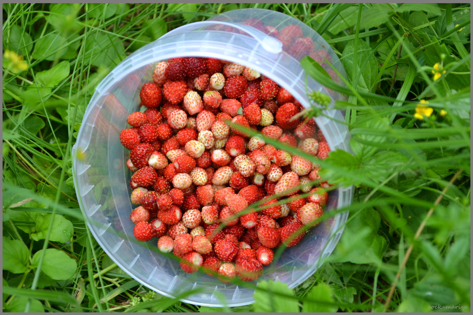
### Which would the camera see as farther away: the pile of strawberries at (220, 166) or the green leaf at (361, 239)?
pile of strawberries

### Given point (196, 7) and the plastic tab handle at (247, 29), return the one farther from the camera.
point (196, 7)

### Depth reading at the red strawberry at (248, 269)? In cm, please. Roughly is fine.
23

### what depth is point (83, 188) at
In cm, please. Roughly is fine.
24

### Range to point (166, 65)? In cm, please. Roughly is fine.
26

### What is the distance between the camera and point (252, 56)? In cm, please. Roughly is fine.
21

